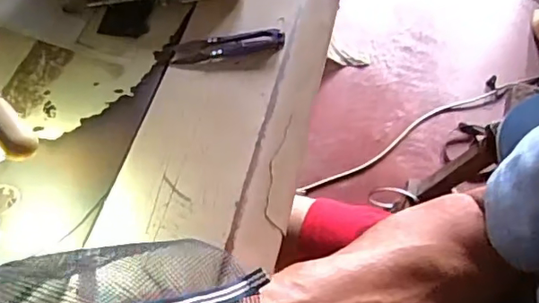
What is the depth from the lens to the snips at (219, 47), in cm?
46.9
